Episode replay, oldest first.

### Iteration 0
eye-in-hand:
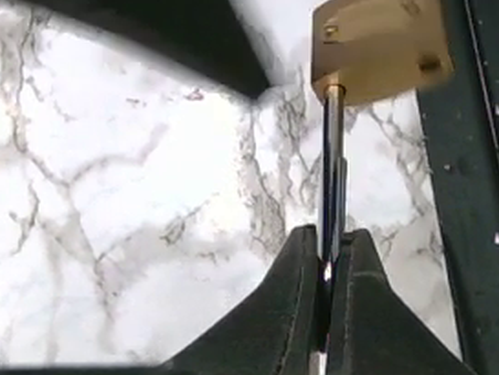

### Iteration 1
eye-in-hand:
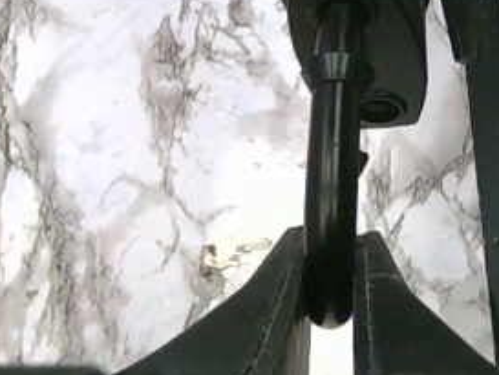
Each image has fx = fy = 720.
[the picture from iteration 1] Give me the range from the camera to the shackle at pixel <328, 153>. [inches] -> 5.1 inches
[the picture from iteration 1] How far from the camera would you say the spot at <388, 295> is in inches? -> 4.1 inches
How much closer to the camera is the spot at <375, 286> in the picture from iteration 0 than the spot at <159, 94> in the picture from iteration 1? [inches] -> 15.2 inches
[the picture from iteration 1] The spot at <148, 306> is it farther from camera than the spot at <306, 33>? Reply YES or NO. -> YES
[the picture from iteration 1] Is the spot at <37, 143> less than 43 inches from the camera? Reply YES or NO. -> YES
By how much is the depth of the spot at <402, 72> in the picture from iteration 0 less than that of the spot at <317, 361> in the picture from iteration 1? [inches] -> 10.7 inches
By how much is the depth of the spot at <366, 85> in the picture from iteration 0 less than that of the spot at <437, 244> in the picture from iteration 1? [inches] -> 11.0 inches
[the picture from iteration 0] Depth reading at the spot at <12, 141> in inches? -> 14.7 inches
